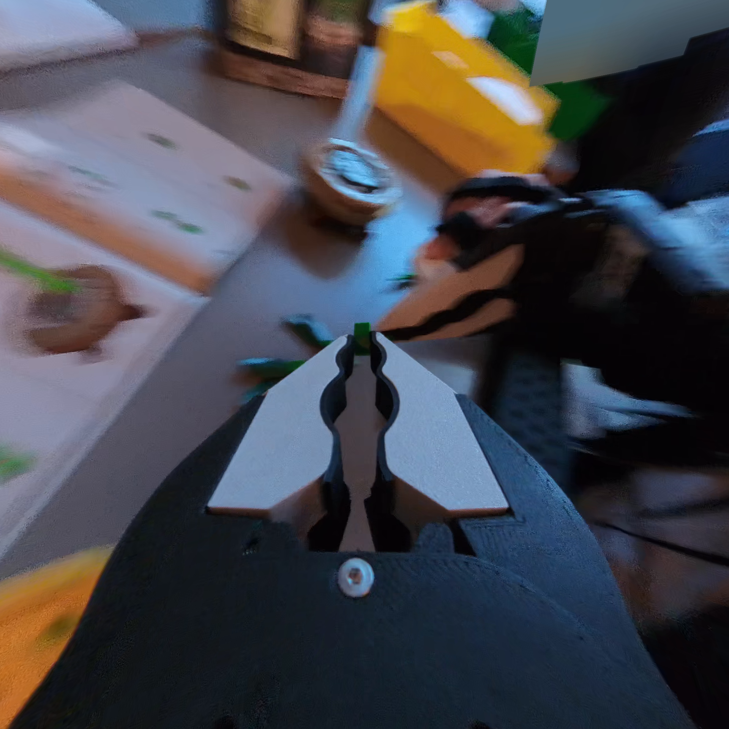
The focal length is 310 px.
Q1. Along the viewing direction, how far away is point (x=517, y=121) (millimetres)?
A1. 443 millimetres

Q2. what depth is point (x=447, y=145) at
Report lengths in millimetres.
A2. 504 millimetres

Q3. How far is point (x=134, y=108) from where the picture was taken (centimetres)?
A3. 29.3 centimetres

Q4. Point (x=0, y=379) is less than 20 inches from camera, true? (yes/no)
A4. yes

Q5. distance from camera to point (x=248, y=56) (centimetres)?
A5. 36.3 centimetres

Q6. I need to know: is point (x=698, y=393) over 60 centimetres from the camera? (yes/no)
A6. no

